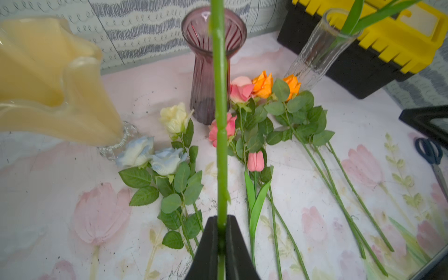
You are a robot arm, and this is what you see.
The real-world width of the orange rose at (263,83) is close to 5 centimeters.
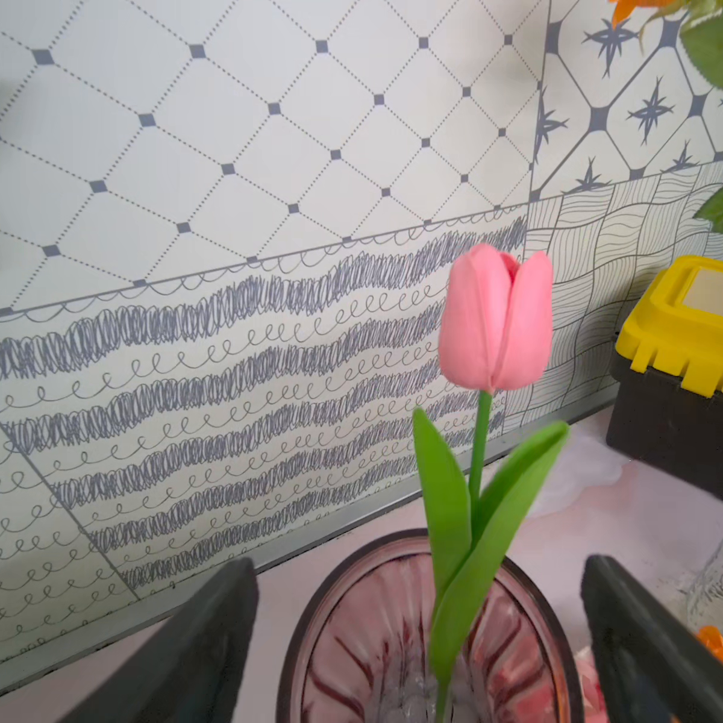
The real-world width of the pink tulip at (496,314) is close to 3 centimeters.
